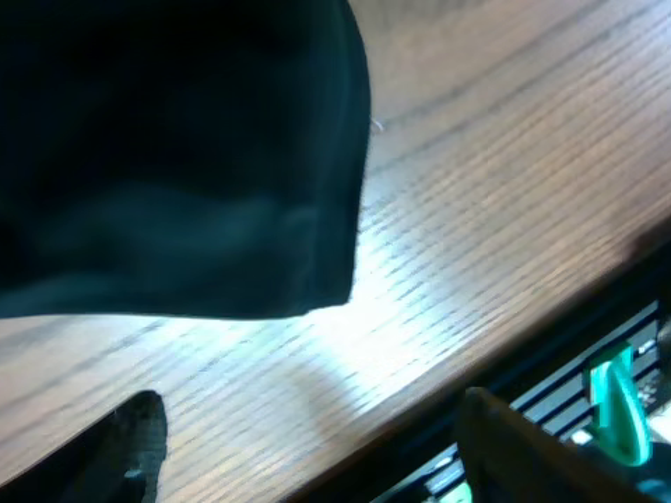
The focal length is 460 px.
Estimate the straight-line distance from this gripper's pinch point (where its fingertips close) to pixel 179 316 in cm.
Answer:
5.9

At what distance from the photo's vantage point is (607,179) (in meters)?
0.184

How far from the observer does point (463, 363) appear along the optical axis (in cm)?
20.3

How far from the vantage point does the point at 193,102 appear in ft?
0.357

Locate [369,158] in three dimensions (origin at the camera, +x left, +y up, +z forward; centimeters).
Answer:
(-1.0, 2.8, 13.7)

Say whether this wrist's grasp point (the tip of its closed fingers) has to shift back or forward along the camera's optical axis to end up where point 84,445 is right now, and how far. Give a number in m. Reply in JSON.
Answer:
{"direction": "back", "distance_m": 0.029}

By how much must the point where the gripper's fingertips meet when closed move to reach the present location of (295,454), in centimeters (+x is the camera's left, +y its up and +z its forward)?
(1.1, -5.1, 9.2)

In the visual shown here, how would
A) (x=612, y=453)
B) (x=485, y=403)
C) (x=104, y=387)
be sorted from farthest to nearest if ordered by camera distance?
(x=612, y=453), (x=104, y=387), (x=485, y=403)

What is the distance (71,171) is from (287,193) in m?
0.054

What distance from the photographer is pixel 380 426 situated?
0.659 feet

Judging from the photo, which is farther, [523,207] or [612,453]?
[612,453]

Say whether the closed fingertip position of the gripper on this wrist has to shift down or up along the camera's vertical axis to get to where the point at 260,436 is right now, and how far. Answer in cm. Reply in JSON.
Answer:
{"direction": "down", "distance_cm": 3.8}

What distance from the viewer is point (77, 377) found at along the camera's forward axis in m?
0.132

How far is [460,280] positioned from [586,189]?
0.202ft

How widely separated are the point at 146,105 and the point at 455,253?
0.115 metres

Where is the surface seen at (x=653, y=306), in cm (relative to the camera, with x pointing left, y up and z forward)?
(-13.9, -2.4, 20.5)

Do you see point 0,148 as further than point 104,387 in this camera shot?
No

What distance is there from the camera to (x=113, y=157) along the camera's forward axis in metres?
0.108

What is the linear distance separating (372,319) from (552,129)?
0.092 metres

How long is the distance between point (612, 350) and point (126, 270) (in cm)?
20.1

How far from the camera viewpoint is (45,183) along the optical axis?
105 millimetres

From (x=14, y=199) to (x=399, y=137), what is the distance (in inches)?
4.09

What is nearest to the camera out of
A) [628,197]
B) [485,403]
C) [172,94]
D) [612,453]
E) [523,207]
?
[485,403]

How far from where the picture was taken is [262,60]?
11.0cm

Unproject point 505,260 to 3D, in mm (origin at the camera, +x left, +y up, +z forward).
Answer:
(-67, -4, 182)

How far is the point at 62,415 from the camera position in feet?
0.444

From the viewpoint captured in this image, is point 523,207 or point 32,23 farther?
point 523,207
